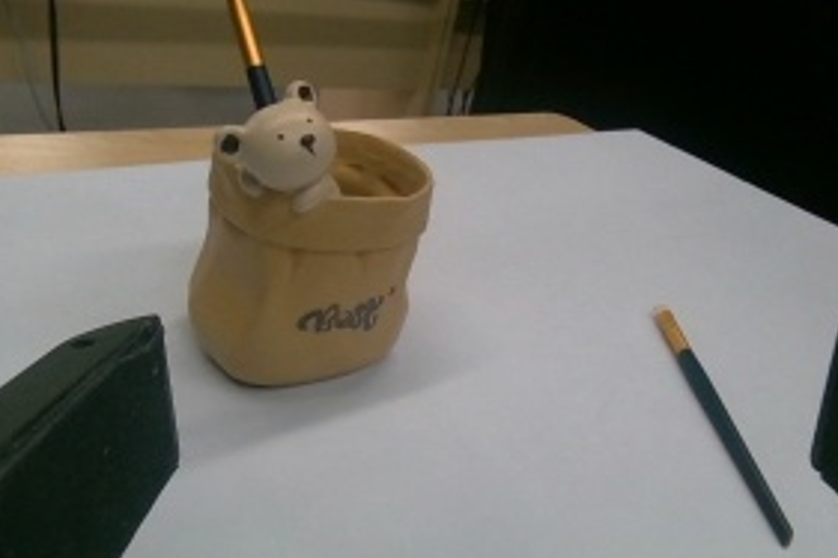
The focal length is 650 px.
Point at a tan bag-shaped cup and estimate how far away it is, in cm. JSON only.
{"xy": [302, 276], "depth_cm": 21.2}
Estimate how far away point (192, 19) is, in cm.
144.5
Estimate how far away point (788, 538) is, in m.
0.232
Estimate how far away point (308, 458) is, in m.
0.217
